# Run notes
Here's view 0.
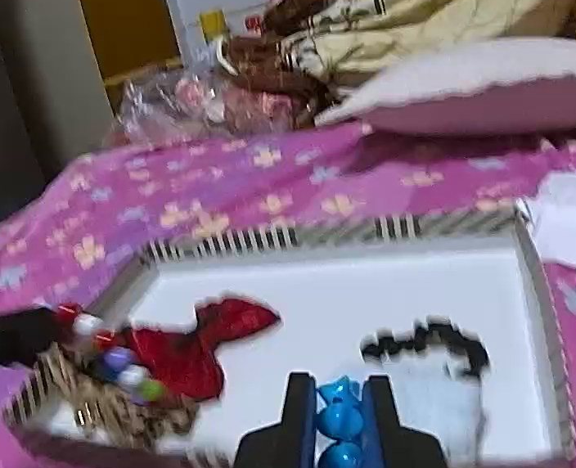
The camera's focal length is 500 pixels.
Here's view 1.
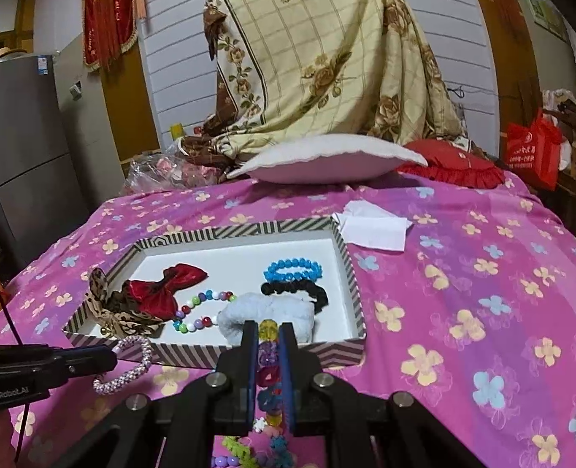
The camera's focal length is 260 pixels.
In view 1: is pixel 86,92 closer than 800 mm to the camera No
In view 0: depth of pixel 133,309 424 mm
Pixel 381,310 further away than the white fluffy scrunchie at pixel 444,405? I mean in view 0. Yes
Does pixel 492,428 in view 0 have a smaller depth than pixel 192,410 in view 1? No
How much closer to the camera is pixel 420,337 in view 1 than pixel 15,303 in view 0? 299 mm
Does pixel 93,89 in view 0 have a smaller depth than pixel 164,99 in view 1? No
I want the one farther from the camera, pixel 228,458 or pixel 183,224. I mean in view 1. Pixel 183,224
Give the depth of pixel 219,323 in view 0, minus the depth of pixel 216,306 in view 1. 69 mm
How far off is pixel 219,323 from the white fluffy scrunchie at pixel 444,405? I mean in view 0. 183 mm
